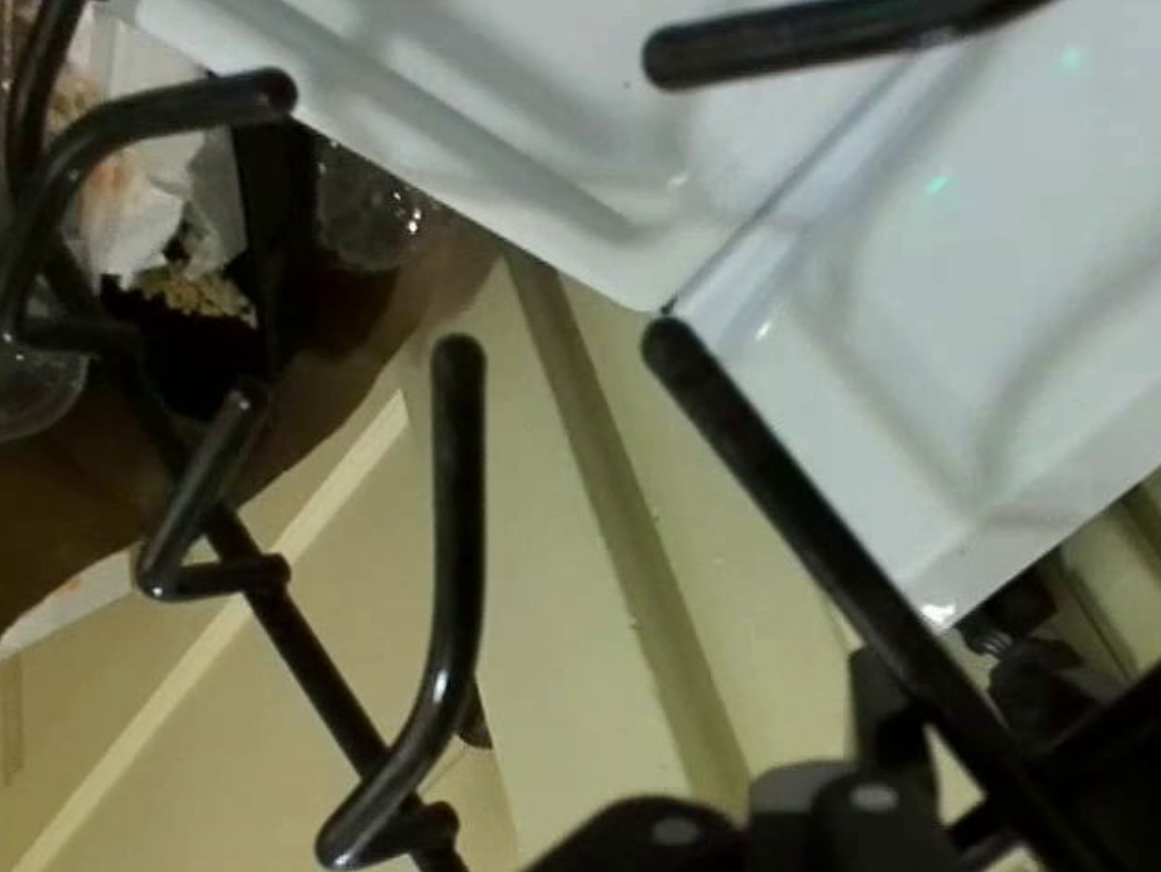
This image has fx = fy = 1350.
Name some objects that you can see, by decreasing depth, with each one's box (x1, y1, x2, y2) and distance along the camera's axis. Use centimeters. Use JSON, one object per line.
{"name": "clear plastic container", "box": [314, 139, 452, 273], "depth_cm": 49.7}
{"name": "crumpled white tissue", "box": [68, 9, 245, 279], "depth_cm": 48.7}

